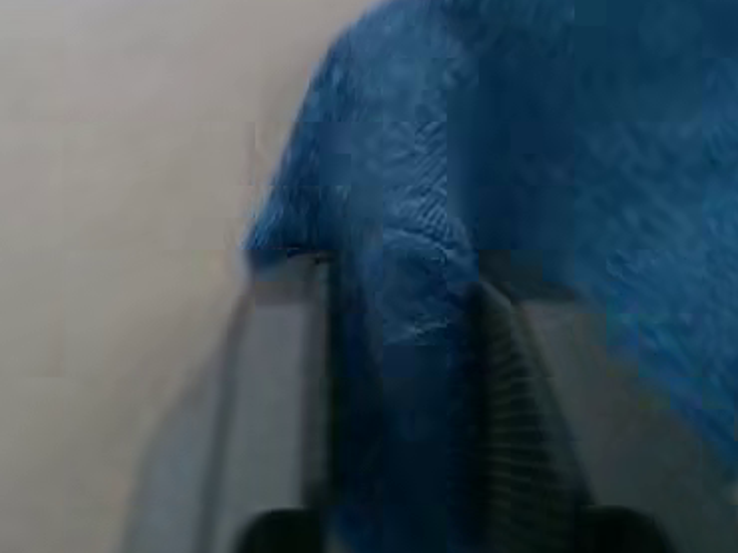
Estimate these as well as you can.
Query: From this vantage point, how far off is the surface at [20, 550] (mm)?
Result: Approx. 86 millimetres.
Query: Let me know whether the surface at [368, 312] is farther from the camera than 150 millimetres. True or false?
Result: False.
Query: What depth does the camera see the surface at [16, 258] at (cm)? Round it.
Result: Approx. 10 centimetres.
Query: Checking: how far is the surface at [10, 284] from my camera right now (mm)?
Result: Approx. 96 millimetres.
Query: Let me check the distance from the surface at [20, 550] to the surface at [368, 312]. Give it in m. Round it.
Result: Approx. 0.05 metres.
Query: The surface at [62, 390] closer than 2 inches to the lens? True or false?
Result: False.
